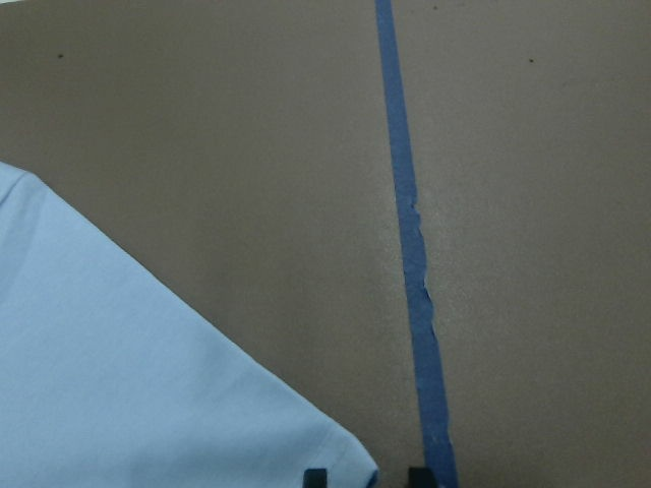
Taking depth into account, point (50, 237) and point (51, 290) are 31 millimeters apart.
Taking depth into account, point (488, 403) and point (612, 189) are 113 millimeters apart.
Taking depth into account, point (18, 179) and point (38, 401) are 129 millimeters apart.
